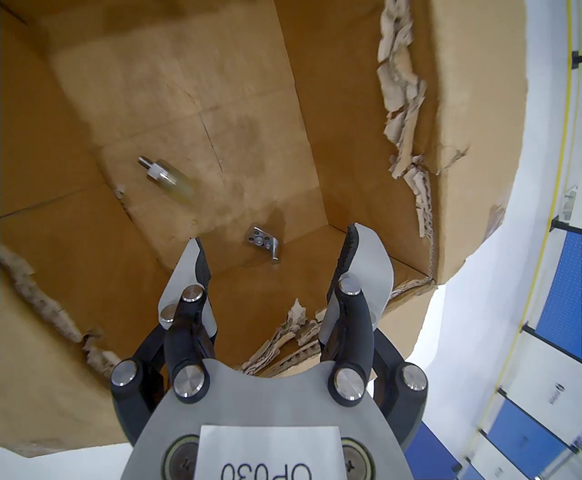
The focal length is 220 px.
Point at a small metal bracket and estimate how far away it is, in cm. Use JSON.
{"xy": [255, 235], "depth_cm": 27.1}
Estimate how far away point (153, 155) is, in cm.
21.8
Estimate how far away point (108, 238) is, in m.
0.182
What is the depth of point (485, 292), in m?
1.796
